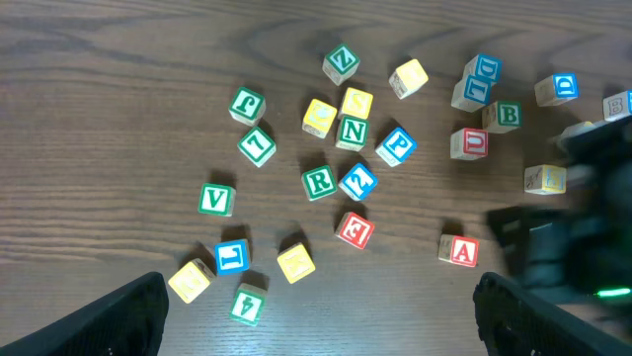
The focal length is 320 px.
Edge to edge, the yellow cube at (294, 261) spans 29 millimetres.
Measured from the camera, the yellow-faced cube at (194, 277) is 318 millimetres away.
